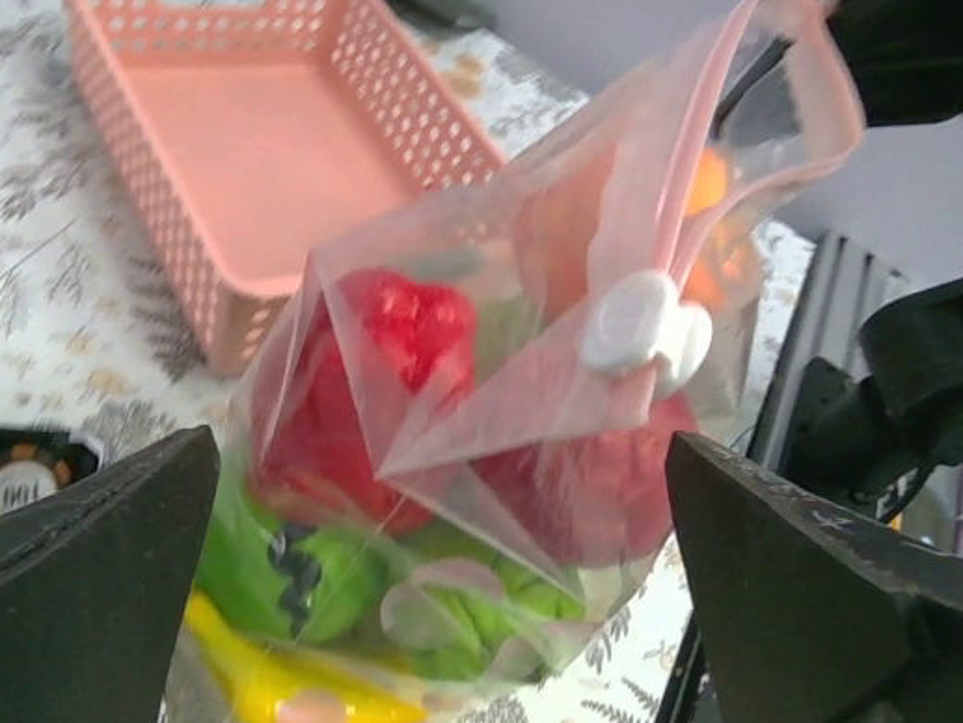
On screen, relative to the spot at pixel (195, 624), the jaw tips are higher.
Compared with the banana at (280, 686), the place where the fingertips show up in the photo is higher.
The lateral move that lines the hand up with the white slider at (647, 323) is 3.5 centimetres to the right.
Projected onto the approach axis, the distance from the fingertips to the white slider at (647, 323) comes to 0.7 centimetres.
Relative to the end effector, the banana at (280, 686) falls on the left.
